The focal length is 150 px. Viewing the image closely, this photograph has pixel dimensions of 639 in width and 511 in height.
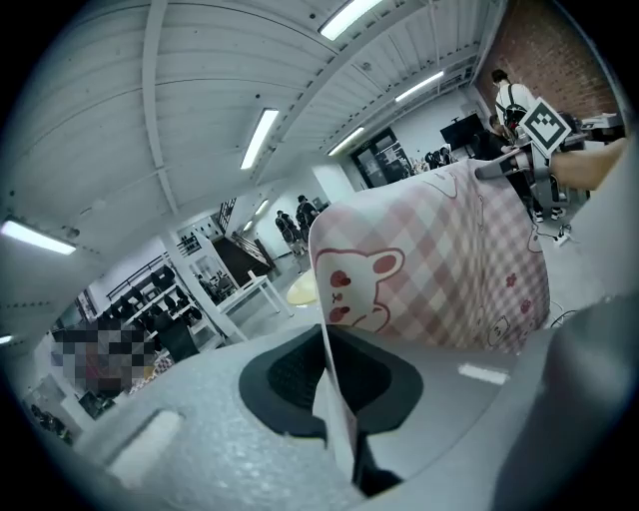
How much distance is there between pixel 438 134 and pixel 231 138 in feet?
17.624

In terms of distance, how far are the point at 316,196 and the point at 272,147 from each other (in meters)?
1.978

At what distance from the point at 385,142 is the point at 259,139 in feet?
14.495

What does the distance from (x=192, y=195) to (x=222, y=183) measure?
2.284 feet

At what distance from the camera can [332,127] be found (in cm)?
304.8

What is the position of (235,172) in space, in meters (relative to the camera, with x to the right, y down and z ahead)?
(-1.851, -1.740, 2.750)

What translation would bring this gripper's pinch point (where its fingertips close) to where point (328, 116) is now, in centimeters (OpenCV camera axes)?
(15.2, -294.5, 241.9)

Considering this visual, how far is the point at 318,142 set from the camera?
345.1 centimetres

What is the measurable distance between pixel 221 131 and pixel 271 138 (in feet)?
3.421

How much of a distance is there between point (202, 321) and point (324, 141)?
16.598 ft

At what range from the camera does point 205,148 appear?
160.8cm

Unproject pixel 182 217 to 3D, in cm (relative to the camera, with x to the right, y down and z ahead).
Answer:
(-291.1, -75.3, 244.5)

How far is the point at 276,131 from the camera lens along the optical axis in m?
2.232

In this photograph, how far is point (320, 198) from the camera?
4.055 m

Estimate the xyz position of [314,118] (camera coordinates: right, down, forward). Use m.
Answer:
(-0.146, -2.672, 2.390)

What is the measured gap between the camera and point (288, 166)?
3.898 meters

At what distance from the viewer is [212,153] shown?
5.905 ft

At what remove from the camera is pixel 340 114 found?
261.5cm

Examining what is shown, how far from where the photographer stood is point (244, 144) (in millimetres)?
2088
